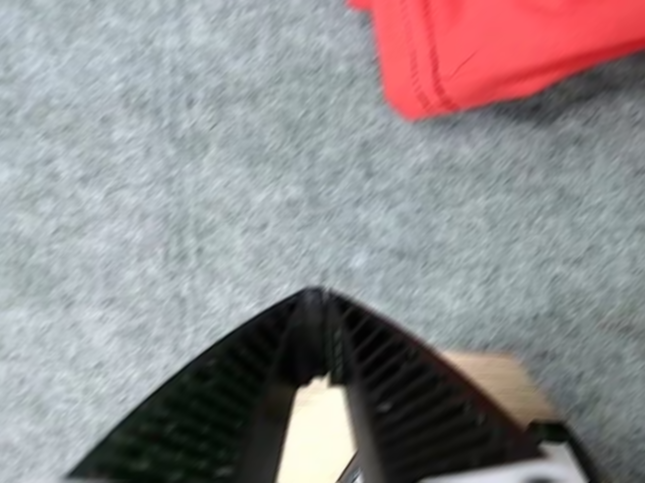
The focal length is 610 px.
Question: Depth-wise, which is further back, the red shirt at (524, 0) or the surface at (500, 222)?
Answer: the surface at (500, 222)

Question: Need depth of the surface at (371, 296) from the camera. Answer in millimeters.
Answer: 222 mm

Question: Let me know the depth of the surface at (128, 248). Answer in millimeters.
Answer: 239 mm

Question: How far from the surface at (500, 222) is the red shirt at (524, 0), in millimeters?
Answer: 72 mm

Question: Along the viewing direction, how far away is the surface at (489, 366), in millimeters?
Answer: 218 mm

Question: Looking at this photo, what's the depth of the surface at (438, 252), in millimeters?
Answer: 214 mm

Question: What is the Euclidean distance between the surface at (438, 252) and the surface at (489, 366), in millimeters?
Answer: 45 mm

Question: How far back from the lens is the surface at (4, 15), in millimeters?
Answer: 229 mm

